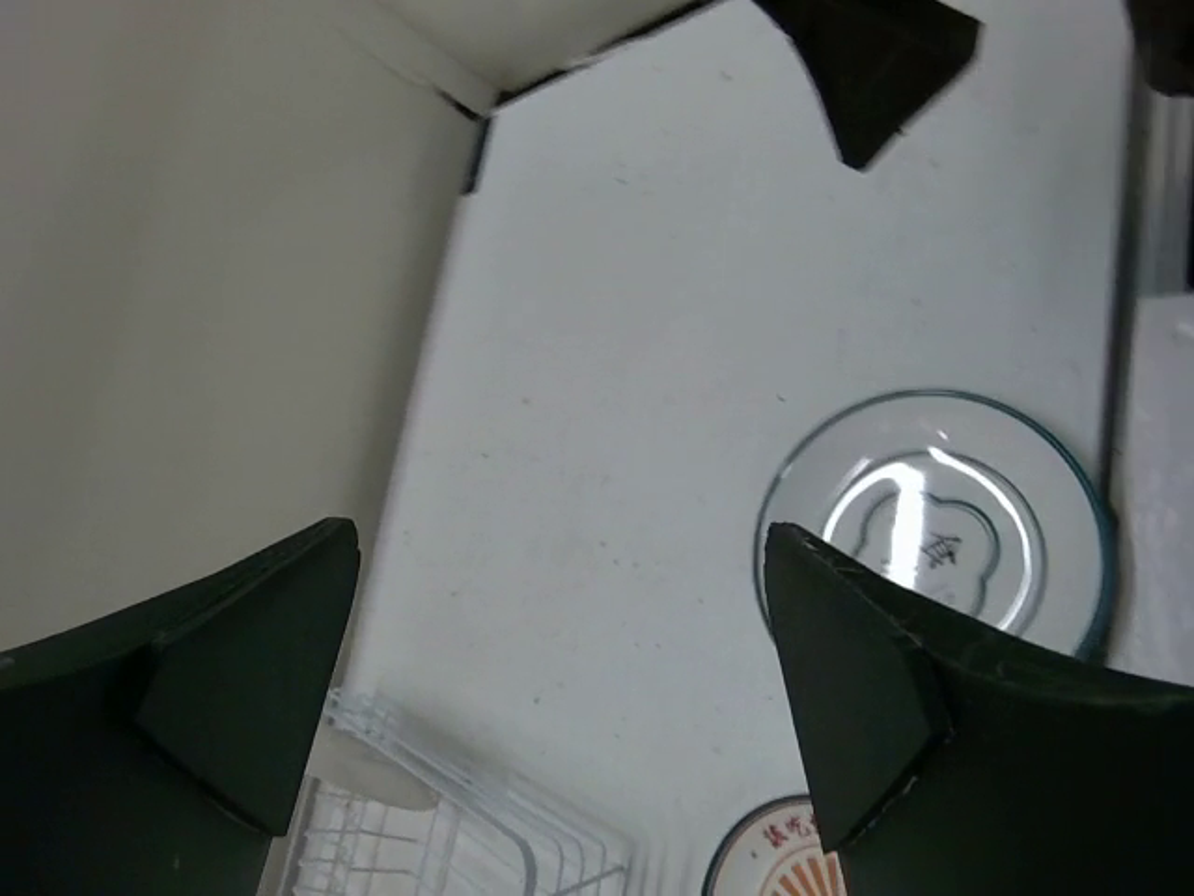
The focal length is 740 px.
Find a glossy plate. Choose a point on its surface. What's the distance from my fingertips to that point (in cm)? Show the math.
Where the fingertips would meet: pixel (556, 537), depth ≈ 14.9 cm
Glossy plate: pixel (952, 493), depth ≈ 43.1 cm
Forward = object depth − fingertip depth = 43.1 − 14.9 = 28.2 cm
Right of the fingertips ≈ 22.4 cm
Down from the fingertips ≈ 0.6 cm
Distance = √(forward² + right² + down²) = √(28.2² + 22.4² + 0.6²) = 36.0 cm
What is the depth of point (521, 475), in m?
0.70
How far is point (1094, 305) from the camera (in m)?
0.41
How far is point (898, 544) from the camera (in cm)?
44.6
